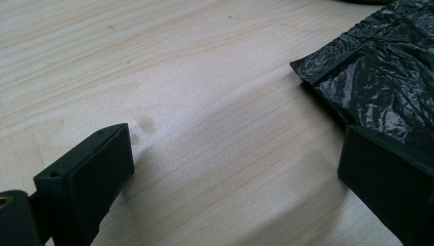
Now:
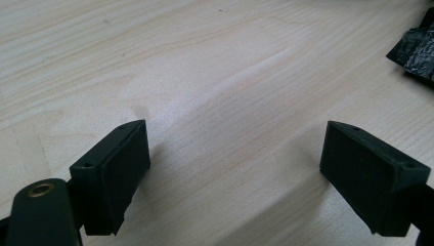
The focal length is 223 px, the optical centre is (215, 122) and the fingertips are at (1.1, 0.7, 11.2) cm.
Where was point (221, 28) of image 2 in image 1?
[231, 35]
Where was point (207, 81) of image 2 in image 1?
[216, 91]
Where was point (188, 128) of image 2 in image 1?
[196, 141]
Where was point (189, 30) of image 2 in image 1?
[198, 37]
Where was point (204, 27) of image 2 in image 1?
[213, 34]
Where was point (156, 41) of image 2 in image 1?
[162, 48]
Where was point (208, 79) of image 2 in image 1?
[217, 89]
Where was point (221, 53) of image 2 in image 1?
[231, 62]
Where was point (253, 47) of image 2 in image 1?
[264, 56]
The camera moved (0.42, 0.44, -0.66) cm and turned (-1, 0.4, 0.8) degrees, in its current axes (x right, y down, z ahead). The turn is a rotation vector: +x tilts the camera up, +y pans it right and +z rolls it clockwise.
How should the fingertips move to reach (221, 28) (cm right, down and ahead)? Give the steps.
In image 1: (231, 35)
Lens distortion: small
With the camera's turn undone = (231, 35) rotated by (1, -0.4, -0.8) degrees = (228, 30)
Shift in x = 228 - 221 = 7 px, too small to triangulate
Depth ~ 14.3 cm
Right of the camera = (x - centre x) * depth / focal length = (221 - 215) * 14.3 / 223 = 0.4 cm
Down from the camera = (y - centre y) * depth / focal length = (28 - 122) * 14.3 / 223 = -6.0 cm
Offset = (right, down, depth) - fingertips = (0.4, -6.0, 14.3) - (1.1, 0.7, 11.2) = (-0.7, -6.7, 3.1) cm
If I closed now, would that point be between the fingertips? no
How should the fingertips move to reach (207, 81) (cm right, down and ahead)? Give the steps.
In image 1: (216, 91)
Lens distortion: small
With the camera's turn undone = (216, 91) rotated by (1, -0.4, -0.8) degrees = (214, 87)
Shift in x = 214 - 207 = 7 px, too small to triangulate
Depth ~ 12.9 cm
Right of the camera = (x - centre x) * depth / focal length = (207 - 215) * 12.9 / 223 = -0.5 cm
Down from the camera = (y - centre y) * depth / focal length = (81 - 122) * 12.9 / 223 = -2.4 cm
Offset = (right, down, depth) - fingertips = (-0.5, -2.4, 12.9) - (1.1, 0.7, 11.2) = (-1.6, -3.1, 1.7) cm
If I closed now, would that point be between the fingertips? no
